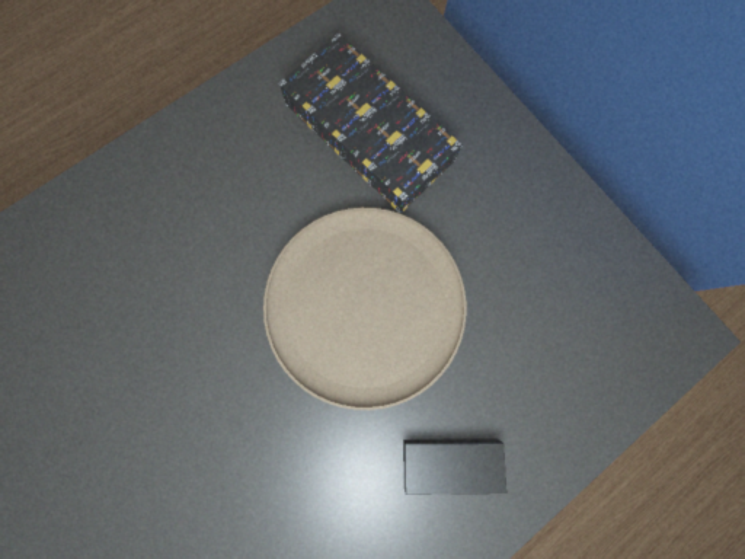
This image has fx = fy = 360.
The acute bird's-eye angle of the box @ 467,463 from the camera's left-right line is 0°.
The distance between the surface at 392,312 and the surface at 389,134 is 219 mm.
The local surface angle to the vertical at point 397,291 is 90°.
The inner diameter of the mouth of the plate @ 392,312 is 237 mm.
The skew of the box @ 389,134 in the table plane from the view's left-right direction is 45°.
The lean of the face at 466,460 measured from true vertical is 90°.
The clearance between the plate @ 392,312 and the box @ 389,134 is 8 mm.
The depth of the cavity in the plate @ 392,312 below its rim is 15 mm.
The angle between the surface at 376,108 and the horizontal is 0°.
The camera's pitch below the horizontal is 80°.
